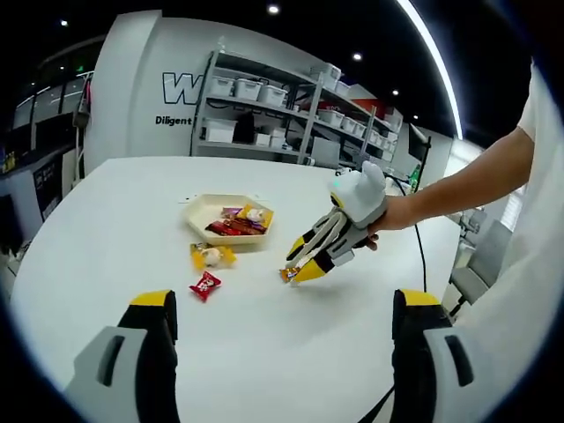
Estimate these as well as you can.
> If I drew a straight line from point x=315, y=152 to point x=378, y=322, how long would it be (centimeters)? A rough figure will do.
271 cm
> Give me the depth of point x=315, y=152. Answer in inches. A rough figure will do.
107 in
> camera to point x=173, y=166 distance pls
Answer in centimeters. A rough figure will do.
73 cm
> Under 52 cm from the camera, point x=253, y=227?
Yep
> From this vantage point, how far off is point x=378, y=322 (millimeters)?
245 mm
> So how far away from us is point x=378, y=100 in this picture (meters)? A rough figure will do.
3.85 m
